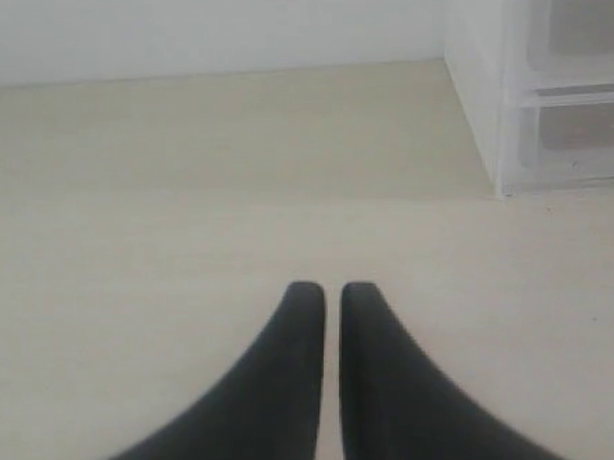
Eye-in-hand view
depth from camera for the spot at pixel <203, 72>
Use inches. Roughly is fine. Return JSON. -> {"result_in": 26}
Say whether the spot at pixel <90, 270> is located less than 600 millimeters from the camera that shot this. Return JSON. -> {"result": true}
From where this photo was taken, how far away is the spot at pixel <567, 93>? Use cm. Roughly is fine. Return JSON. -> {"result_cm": 43}
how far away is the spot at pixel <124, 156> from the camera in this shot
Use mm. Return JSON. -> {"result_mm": 561}
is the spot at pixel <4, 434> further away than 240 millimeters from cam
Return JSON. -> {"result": true}
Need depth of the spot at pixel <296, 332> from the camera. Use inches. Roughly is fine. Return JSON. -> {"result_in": 4}
